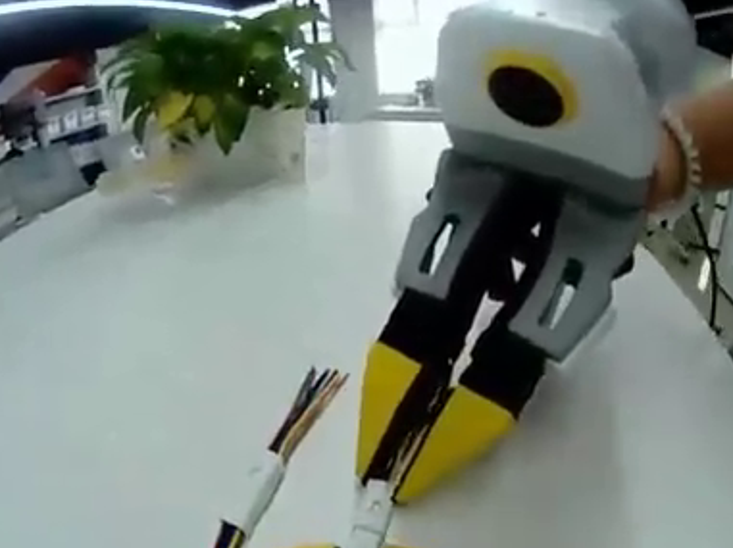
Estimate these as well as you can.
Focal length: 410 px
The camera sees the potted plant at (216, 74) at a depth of 51.2 cm.
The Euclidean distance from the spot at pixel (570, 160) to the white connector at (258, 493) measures 15.6 cm.
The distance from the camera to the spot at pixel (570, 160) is 11.5 cm.
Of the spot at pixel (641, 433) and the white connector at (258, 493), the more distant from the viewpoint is the spot at pixel (641, 433).
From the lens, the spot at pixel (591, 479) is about 12.9 cm away.
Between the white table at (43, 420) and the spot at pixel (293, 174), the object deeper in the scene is the spot at pixel (293, 174).
